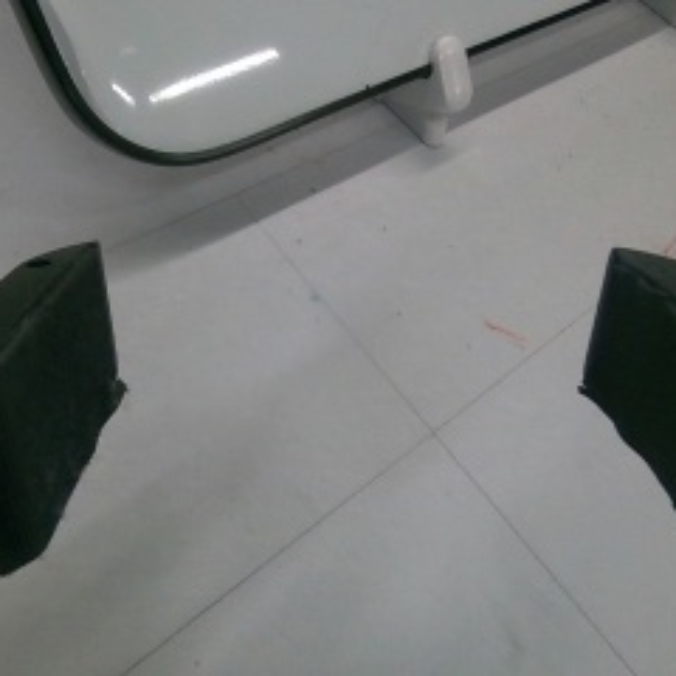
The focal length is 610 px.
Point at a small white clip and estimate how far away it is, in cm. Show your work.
Location: (429, 99)
Edge pixels: (407, 126), (467, 63)
Size in pixels = √((467 - 407)² + (126 - 63)²) = 87 px
Actual size ≈ 2.9 cm
Depth = focal length × actual size / size in pixels = 610 × 2.9 / 87 = 20.3 cm
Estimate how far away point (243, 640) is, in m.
0.130
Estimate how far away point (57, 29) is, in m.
0.132
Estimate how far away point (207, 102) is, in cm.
15.7
